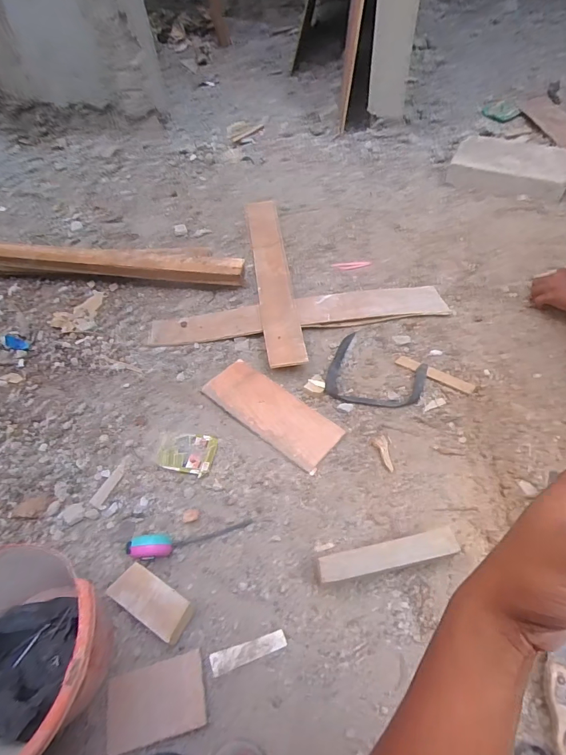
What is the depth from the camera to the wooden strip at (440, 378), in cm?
89.8
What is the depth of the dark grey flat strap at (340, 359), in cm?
90.4
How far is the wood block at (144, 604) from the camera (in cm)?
64.9
